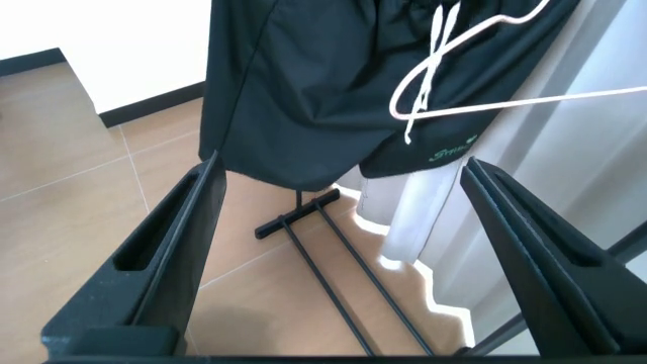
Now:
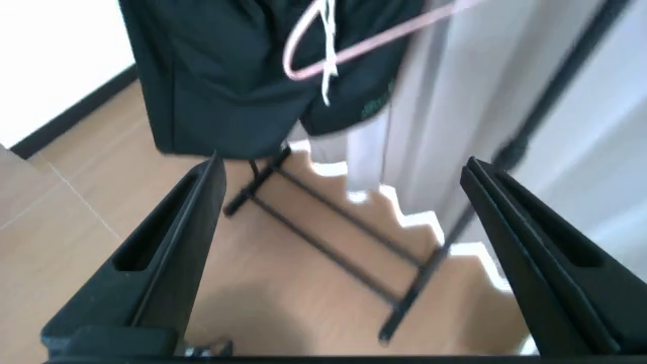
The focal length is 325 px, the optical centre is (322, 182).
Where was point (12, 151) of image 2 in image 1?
[100, 117]
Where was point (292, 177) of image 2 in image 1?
[332, 221]
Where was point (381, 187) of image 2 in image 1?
[418, 264]
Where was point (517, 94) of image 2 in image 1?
[606, 208]
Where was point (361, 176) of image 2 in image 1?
[400, 244]
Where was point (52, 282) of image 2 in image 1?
[80, 241]
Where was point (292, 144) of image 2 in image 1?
[343, 188]
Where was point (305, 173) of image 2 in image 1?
[346, 221]
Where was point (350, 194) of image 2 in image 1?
[383, 258]
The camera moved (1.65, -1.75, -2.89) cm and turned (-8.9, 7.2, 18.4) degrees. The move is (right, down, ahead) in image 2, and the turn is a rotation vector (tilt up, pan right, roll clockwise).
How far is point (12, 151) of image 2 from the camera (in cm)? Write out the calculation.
In image 1: (100, 117)
Lens distortion: too large to triangulate
Estimated depth ≈ 145.6 cm
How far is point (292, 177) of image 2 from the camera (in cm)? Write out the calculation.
In image 1: (332, 221)
Lens distortion: small
Corrected for the turn = (332, 221) rotated by (8.9, -7.2, -18.4) degrees = (295, 173)
Disparity in y = 173 - 177 = -4 px, too small to triangulate
Estimated depth ≈ 142.4 cm
